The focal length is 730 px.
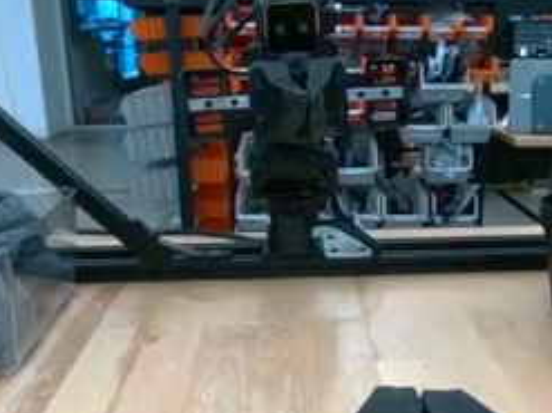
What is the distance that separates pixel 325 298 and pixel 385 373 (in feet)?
0.55

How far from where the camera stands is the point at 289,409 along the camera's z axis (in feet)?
1.58

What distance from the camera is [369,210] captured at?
2261 millimetres

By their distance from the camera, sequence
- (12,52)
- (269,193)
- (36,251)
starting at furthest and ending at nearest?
(12,52), (269,193), (36,251)

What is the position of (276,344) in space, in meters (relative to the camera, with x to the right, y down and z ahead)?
(0.001, 0.113, 0.587)

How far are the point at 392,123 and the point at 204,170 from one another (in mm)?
726

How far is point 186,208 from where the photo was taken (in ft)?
8.56

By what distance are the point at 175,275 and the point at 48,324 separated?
0.15m

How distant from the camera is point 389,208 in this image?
7.456 feet

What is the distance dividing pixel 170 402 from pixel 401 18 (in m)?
1.83

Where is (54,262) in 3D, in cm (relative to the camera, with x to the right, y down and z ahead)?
(-19.8, 5.2, 67.5)

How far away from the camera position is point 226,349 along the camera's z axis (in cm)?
58.1

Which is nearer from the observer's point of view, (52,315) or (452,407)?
(452,407)

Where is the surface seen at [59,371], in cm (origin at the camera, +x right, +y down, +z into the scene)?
(-16.2, 12.5, 55.3)

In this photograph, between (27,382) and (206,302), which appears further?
(206,302)

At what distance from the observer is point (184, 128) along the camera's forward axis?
2513 millimetres

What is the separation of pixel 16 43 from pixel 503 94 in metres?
3.70

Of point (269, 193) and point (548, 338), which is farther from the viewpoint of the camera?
point (269, 193)

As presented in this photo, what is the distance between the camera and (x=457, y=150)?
84.51 inches

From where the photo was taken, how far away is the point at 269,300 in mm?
687

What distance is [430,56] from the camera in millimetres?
2134

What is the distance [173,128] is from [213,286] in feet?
6.20

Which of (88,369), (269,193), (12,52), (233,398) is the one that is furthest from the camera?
(12,52)
